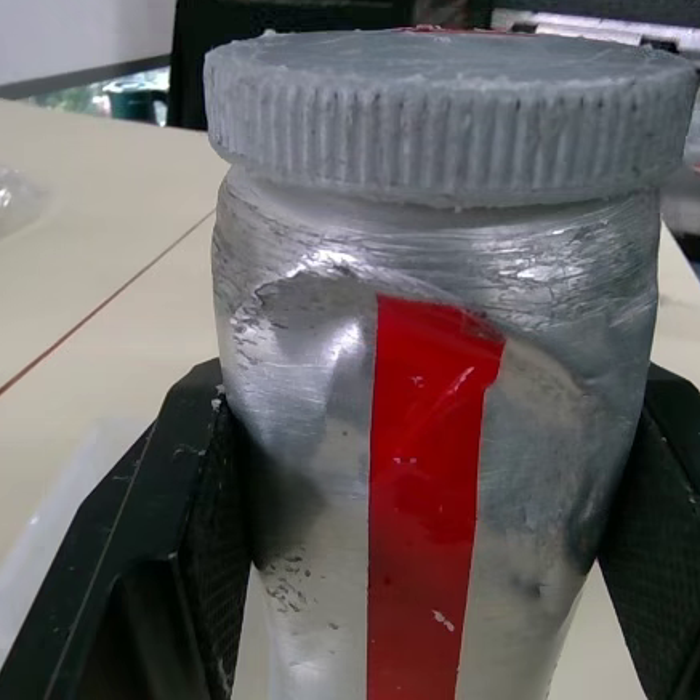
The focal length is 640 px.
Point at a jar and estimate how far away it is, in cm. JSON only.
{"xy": [423, 476], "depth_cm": 6.3}
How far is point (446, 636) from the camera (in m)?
0.07
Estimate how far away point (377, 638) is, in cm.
7.4
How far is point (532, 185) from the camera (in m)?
0.06
